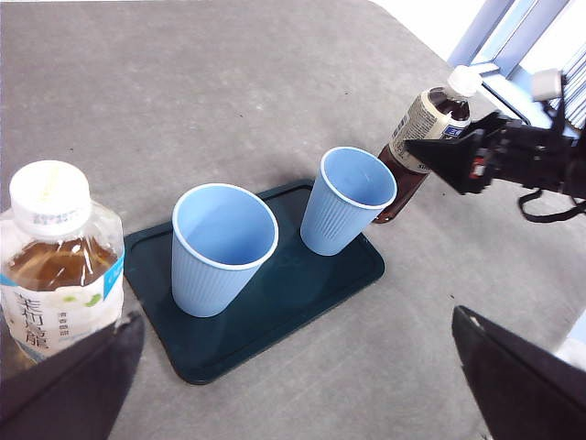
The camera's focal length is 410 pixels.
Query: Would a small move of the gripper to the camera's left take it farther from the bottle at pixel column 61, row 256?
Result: no
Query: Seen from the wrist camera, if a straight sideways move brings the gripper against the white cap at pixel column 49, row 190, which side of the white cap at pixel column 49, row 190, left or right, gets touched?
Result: right
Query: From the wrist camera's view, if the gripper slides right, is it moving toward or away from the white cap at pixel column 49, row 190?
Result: away from
